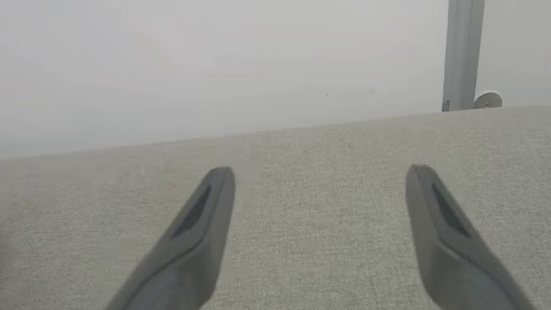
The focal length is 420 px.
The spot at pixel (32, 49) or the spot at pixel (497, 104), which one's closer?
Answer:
spot at pixel (32, 49)
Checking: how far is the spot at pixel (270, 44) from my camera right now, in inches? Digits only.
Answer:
21.9
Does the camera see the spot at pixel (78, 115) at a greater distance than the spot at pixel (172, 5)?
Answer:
yes
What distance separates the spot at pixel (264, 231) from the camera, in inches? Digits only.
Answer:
12.6
